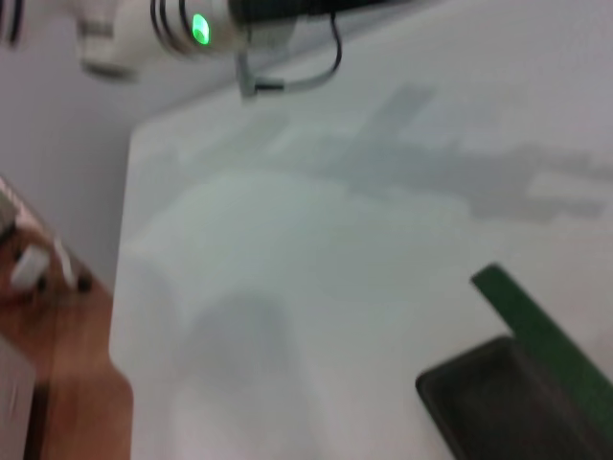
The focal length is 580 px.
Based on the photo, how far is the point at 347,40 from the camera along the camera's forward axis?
71.2 cm

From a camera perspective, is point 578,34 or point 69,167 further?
point 69,167

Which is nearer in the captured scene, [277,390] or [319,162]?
[277,390]

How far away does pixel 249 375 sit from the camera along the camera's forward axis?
0.387 m

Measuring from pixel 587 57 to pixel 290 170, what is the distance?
0.953ft

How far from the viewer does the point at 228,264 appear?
1.565 ft

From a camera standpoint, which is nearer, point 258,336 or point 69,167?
point 258,336

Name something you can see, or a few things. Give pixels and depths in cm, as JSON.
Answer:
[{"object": "wooden floor", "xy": [58, 382], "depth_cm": 152.6}, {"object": "case", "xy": [522, 393], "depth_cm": 30.7}]

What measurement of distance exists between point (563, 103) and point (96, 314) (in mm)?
1483

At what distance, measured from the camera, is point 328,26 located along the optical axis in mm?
715

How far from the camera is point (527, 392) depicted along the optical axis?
30.7cm

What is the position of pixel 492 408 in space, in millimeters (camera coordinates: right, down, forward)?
(94, 93, 307)

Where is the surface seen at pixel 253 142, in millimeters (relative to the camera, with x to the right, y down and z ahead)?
(-62, -94, 608)

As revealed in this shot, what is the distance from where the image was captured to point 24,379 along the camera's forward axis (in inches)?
58.57

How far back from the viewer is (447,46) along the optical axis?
2.066 ft

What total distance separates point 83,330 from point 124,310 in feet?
4.216

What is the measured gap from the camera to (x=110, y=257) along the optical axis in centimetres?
84.5

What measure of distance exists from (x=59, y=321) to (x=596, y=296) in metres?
1.638
